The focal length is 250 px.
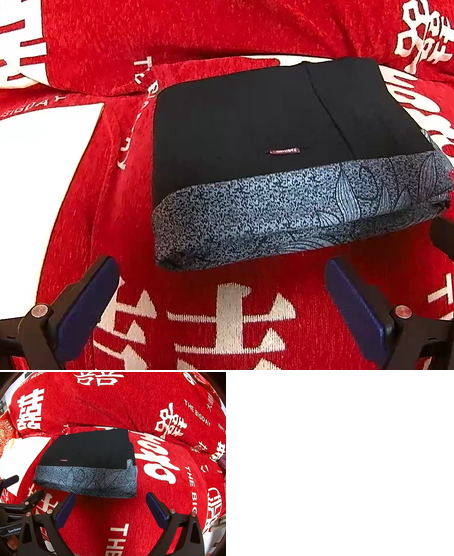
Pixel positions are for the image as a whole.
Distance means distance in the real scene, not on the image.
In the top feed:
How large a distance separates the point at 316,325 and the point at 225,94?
219 millimetres

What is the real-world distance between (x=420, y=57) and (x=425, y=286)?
1.496 feet

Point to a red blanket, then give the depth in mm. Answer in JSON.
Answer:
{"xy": [220, 8], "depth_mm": 316}

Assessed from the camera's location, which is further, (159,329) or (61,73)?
(61,73)

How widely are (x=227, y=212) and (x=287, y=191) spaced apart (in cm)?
4.0

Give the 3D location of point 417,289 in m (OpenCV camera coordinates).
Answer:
(0.173, 0.094, 0.166)

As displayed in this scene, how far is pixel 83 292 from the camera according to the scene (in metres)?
0.076

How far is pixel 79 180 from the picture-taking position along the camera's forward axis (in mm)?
269

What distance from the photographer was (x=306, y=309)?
17.1cm

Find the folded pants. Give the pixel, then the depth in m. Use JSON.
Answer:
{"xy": [285, 151], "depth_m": 0.180}

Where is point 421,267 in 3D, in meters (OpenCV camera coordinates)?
(0.183, 0.077, 0.176)

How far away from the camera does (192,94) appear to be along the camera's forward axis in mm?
244

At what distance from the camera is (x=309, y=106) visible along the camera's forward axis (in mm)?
210

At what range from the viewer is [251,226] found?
148 mm

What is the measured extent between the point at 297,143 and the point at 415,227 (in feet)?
0.499

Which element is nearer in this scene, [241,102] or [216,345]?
[216,345]

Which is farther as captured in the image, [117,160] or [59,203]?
[117,160]

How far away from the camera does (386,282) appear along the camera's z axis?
0.572 ft

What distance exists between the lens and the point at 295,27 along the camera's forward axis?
33.7 cm
